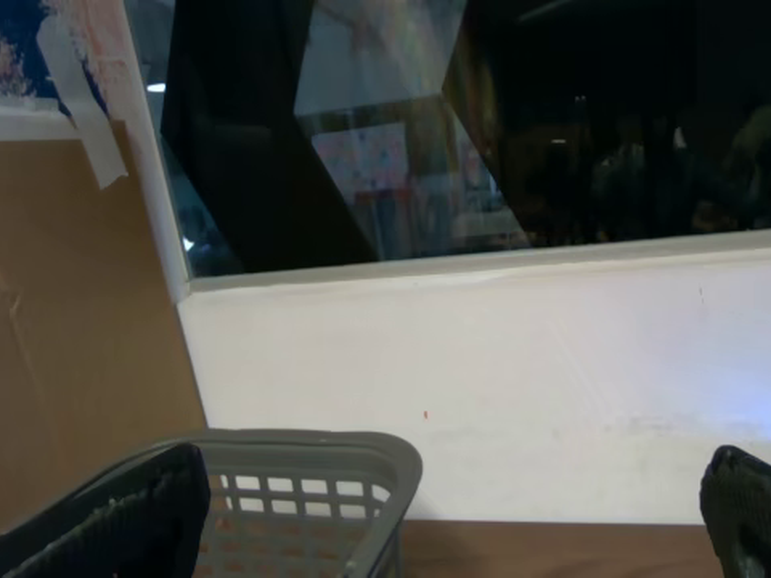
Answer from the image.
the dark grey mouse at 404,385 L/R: no dark grey mouse visible
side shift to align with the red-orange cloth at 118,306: red-orange cloth not found
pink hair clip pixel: no pink hair clip in view
